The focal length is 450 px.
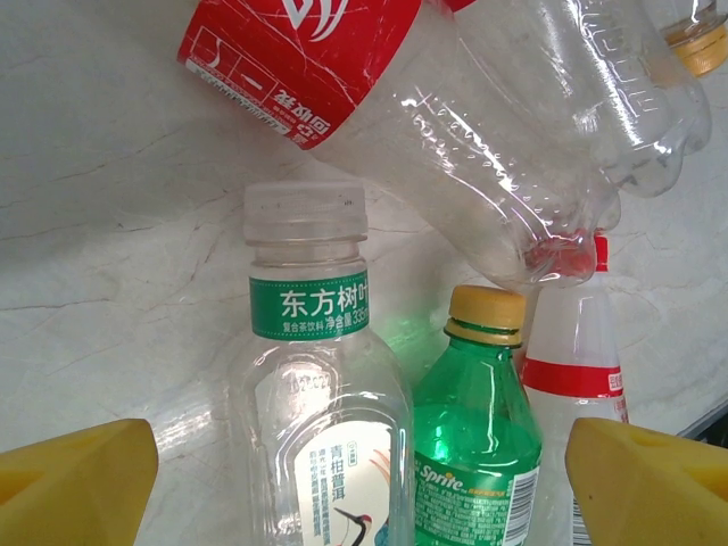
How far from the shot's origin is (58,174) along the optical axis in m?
0.141

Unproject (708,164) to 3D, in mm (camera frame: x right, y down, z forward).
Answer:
(226, -71, 285)

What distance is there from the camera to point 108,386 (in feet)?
0.518

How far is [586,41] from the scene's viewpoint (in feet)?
0.615

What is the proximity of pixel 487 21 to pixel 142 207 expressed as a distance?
0.545 feet

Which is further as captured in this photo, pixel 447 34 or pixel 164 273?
pixel 164 273

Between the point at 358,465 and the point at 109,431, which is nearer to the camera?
the point at 109,431

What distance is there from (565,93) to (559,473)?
0.175m

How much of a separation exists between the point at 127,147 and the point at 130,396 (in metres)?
0.088

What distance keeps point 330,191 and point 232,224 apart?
5.1cm

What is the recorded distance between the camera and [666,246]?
0.919ft

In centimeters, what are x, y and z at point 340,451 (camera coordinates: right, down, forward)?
(-0.5, 5.3, 13.4)

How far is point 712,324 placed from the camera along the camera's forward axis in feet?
1.043

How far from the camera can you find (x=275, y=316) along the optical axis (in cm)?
13.7

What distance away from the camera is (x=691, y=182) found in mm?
280

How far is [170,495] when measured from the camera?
0.174m

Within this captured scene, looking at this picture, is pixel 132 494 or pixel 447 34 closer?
pixel 132 494

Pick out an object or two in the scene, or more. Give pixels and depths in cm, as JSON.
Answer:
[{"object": "green bottle", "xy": [471, 444], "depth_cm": 16.8}, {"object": "green-banded bottle", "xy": [319, 377], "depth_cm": 13.6}]
